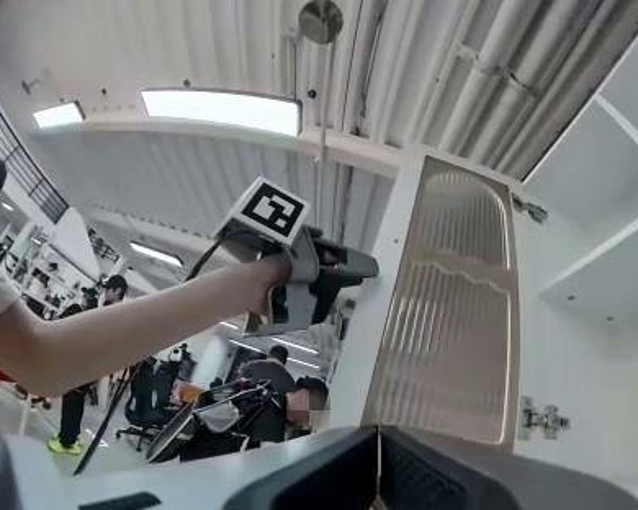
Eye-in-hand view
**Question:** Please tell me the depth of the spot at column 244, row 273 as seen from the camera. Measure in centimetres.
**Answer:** 27.1 cm from the camera.

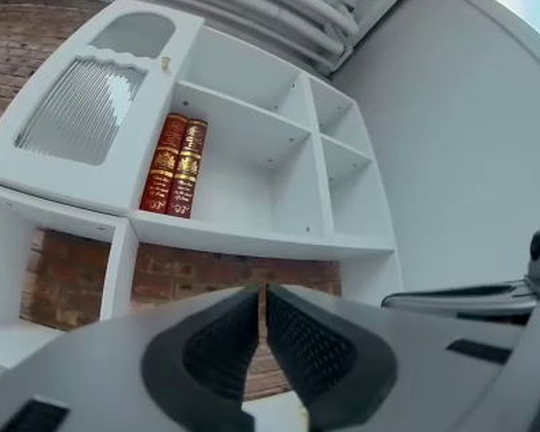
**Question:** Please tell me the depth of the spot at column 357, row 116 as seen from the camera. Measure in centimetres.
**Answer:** 75.9 cm from the camera.

